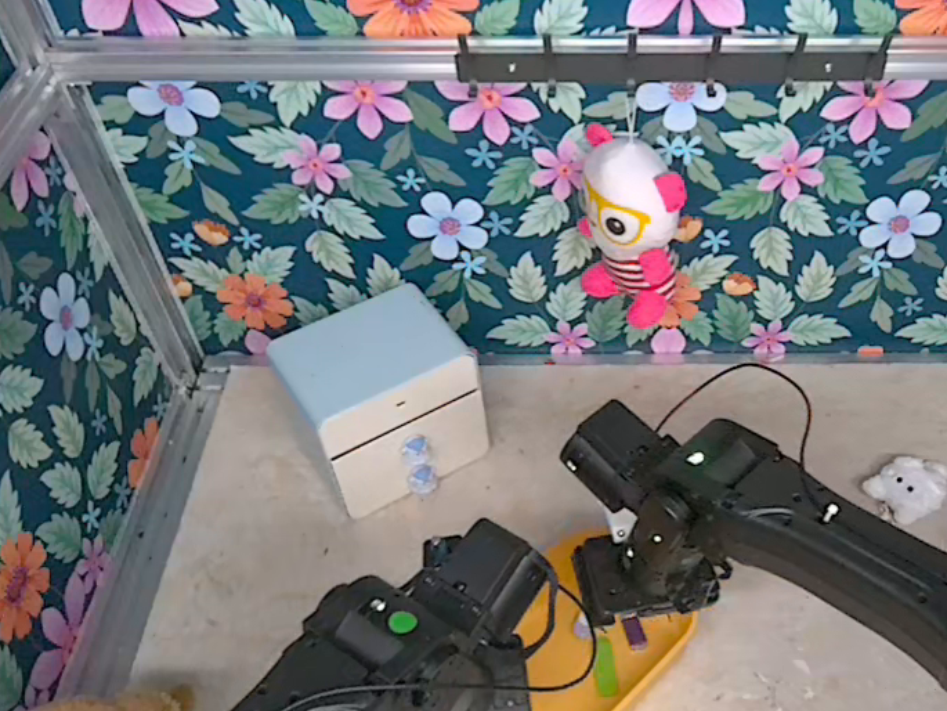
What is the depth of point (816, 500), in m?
0.621
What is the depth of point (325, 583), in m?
1.037
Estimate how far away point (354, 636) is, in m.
0.550
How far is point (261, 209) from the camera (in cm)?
110.2
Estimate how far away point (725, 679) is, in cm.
96.3
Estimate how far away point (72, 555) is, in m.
1.050
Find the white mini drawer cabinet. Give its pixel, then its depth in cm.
(393, 390), 98.5 cm
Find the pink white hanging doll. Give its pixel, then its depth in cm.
(636, 222), 99.1 cm
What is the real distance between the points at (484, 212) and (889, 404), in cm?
51.8
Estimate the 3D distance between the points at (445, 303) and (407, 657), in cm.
72.7
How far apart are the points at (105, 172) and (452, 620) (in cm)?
71.8
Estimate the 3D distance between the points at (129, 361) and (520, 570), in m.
0.741
